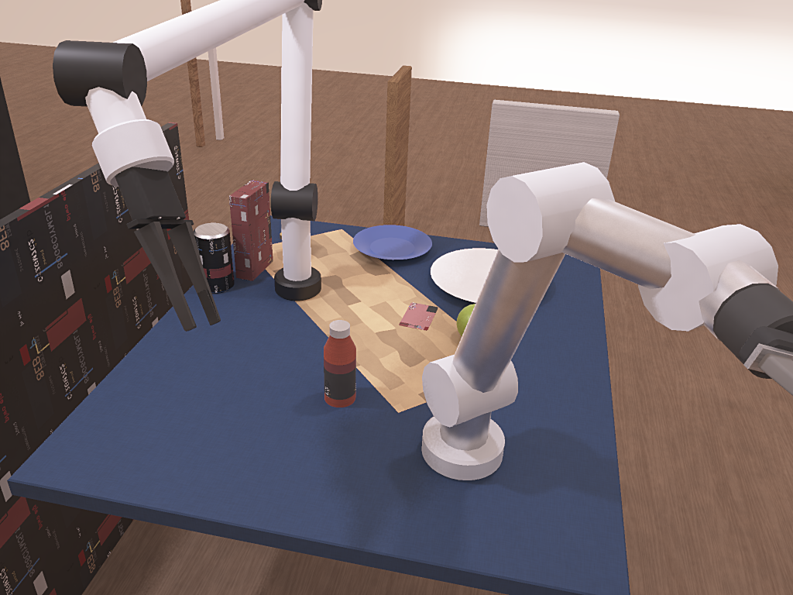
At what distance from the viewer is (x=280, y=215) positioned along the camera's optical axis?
1.258 m

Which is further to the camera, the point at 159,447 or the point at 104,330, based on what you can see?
the point at 104,330

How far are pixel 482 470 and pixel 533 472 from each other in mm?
78

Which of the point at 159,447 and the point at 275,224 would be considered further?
the point at 275,224

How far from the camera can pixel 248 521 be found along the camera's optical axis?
34.28 inches

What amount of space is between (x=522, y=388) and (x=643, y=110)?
175.87 inches

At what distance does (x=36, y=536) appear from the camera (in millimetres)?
1305

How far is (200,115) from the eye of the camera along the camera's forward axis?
3911 millimetres

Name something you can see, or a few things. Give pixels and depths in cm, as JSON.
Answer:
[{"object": "plate", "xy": [392, 242], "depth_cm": 156.0}, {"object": "bottle", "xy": [339, 366], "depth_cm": 102.8}]

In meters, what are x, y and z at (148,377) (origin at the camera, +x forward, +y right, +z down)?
(1.113, -0.394, 0.127)

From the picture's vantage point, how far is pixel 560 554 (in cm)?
84.6

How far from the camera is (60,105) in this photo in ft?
15.058

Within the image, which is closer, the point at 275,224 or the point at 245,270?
the point at 245,270

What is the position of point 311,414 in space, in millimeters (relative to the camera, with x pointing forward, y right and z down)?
(1052, -127, 175)

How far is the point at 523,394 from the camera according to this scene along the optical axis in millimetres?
1111

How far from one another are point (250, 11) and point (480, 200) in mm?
2538

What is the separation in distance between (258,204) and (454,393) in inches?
25.89

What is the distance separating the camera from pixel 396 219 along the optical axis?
285.0cm
